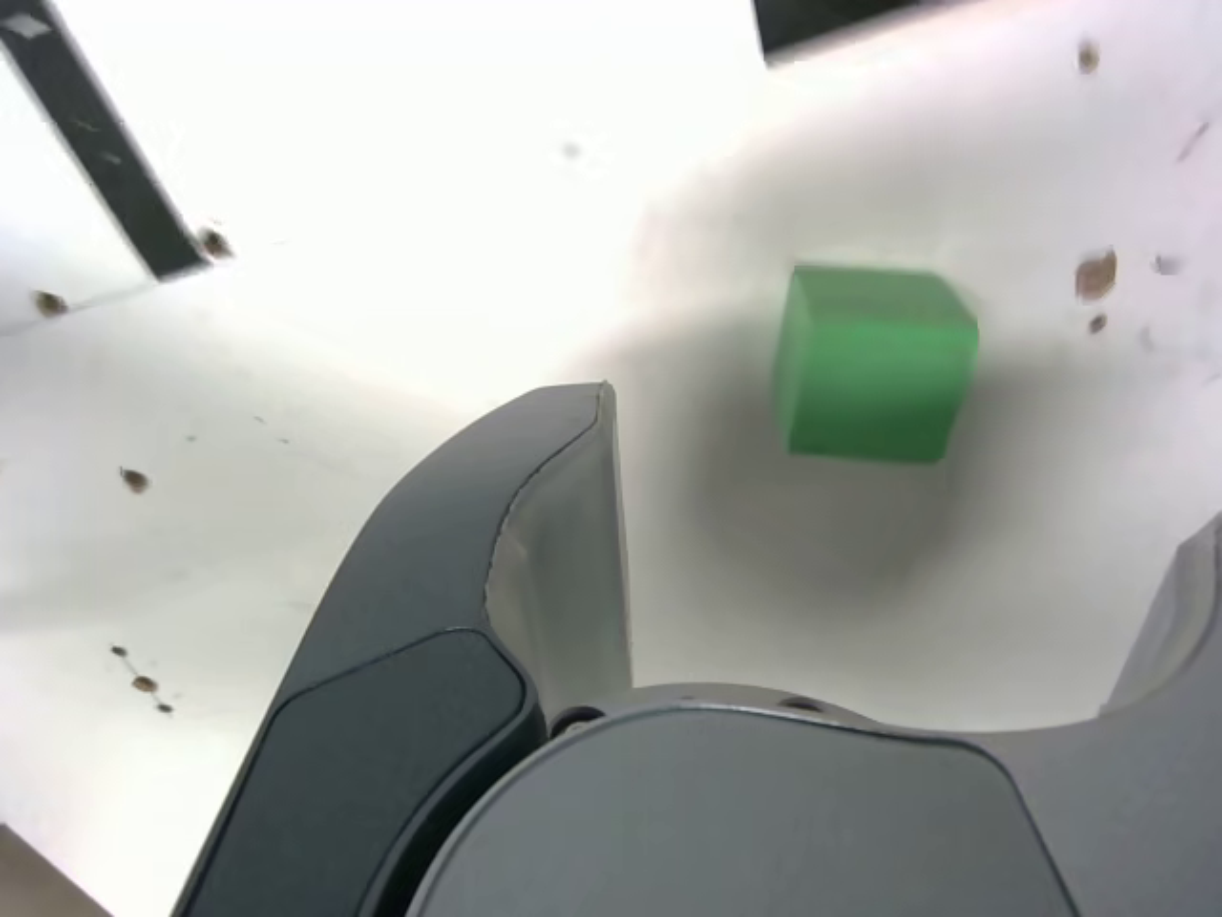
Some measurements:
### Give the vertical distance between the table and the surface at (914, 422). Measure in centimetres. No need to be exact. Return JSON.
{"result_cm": 4}

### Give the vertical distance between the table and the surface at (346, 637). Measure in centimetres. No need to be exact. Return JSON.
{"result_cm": 16}

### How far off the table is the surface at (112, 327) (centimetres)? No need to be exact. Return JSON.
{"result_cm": 0}

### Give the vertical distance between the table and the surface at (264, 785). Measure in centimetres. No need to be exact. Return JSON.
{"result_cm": 17}

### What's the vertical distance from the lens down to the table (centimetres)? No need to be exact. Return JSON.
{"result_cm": 21}

